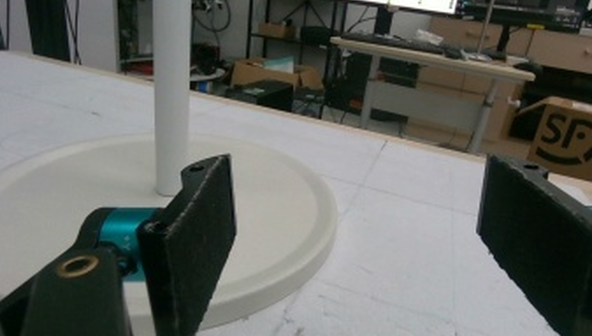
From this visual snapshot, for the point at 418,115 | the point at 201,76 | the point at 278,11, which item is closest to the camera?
the point at 418,115

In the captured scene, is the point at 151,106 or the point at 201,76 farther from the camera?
the point at 201,76

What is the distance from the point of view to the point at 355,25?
300.9 centimetres

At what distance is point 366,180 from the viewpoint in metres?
0.320

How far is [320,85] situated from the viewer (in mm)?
2923

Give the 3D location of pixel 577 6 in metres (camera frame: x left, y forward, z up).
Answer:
(-1.122, 1.444, 0.646)

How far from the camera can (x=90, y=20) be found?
5.850ft

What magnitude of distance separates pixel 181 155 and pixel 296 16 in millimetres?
3246

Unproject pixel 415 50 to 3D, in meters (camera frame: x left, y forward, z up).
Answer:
(-0.477, 1.492, 0.470)

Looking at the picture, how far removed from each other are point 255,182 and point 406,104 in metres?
1.712

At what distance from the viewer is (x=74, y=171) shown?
0.253 meters

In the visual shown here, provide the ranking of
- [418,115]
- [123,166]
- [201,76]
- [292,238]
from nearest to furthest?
[292,238] → [123,166] → [418,115] → [201,76]

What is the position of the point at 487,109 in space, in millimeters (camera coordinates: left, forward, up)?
(-893, 1723, 270)

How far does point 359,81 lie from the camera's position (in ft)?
8.241

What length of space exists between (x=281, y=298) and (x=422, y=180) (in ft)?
0.652

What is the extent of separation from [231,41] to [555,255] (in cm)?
353.1

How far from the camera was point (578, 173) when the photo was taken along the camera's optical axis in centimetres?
143.1

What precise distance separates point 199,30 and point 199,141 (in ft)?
11.196

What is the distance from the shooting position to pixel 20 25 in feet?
3.924

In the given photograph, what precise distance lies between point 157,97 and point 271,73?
7.668 ft

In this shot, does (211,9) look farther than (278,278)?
Yes

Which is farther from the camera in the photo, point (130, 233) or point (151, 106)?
point (151, 106)

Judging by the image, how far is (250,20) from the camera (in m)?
3.068
